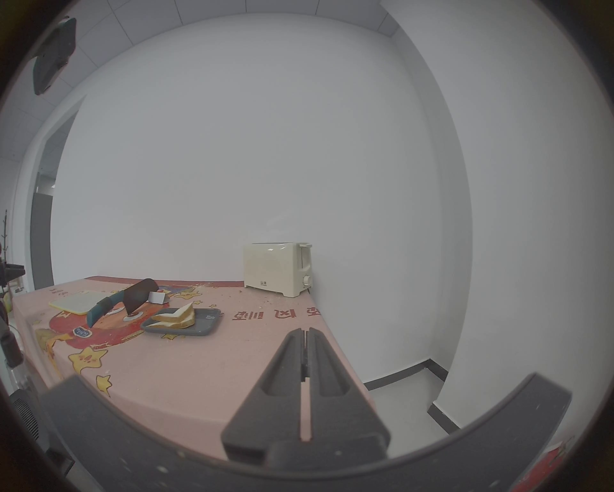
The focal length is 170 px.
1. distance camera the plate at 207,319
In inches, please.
Around 12.4 in
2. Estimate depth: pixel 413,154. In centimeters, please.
Around 79.4 cm
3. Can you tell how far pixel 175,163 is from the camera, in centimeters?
Around 61.2 cm
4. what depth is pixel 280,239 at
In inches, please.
Around 27.7 in
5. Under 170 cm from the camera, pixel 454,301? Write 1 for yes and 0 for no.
1
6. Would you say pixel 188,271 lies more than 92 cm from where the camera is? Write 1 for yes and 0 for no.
0
